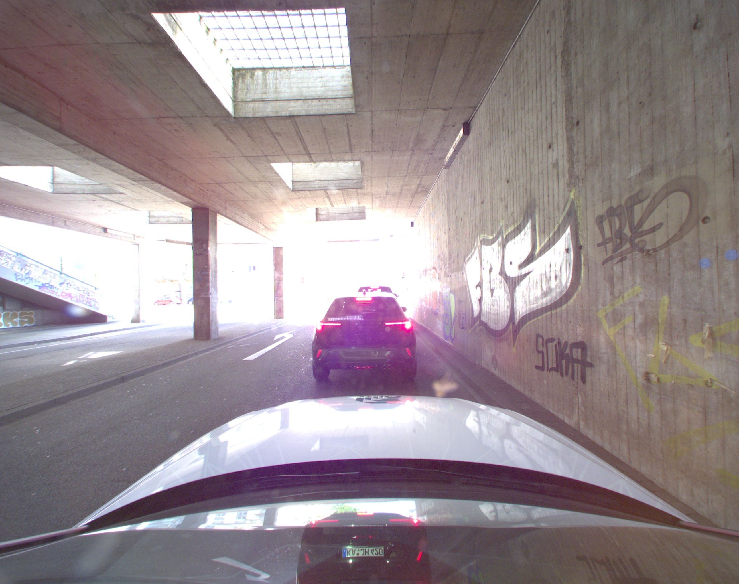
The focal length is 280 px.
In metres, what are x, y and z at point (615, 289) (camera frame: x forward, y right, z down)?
(2.34, 2.03, -0.01)

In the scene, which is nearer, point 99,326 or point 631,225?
point 631,225

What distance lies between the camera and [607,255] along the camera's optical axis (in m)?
2.42

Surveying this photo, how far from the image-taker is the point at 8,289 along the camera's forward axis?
12.3m

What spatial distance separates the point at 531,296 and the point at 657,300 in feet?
5.23

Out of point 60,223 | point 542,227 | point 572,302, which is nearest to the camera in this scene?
point 572,302

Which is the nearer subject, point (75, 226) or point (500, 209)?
point (500, 209)

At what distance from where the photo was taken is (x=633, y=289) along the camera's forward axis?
219 centimetres

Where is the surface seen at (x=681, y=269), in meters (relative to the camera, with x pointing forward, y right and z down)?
(1.84, 2.04, -0.14)

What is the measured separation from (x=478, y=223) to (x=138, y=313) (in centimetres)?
1863

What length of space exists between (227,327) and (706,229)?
553 inches

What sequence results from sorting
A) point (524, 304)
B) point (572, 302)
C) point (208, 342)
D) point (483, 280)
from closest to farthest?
point (572, 302), point (524, 304), point (483, 280), point (208, 342)

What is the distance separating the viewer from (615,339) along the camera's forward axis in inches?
92.2

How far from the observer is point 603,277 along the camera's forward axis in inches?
97.1

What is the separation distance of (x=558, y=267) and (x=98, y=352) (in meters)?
10.7

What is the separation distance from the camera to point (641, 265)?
2111mm

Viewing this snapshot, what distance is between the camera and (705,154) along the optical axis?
1.69 m

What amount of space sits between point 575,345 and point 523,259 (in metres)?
1.36

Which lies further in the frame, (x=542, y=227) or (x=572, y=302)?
(x=542, y=227)

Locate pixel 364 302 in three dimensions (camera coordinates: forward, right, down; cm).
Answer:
(500, -19, 22)

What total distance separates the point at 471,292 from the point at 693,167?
13.4ft

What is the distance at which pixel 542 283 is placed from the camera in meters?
3.35

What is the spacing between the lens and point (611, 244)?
2.37m
